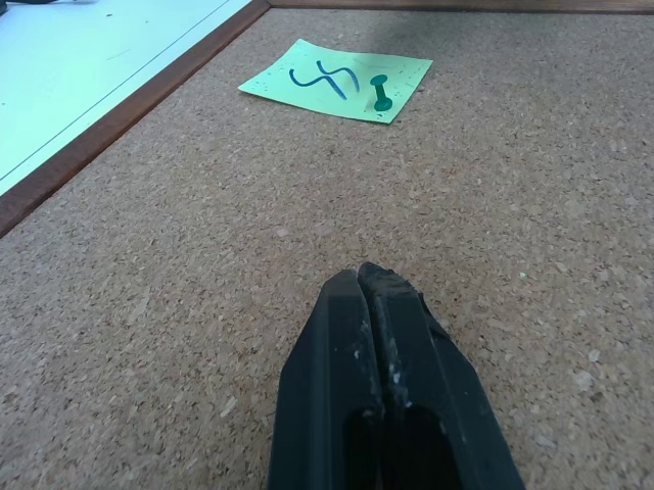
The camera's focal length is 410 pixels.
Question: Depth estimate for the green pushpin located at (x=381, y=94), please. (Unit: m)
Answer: I'd say 0.162 m.

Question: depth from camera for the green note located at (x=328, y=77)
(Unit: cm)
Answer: It's about 18.2 cm away.

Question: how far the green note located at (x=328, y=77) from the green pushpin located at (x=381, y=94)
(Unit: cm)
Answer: I get 3.4 cm.

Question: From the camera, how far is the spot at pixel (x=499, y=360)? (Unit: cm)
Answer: 8.9 cm.

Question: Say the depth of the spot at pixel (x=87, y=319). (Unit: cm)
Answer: 11.2 cm from the camera.

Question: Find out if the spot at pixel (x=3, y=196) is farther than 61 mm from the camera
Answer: Yes.

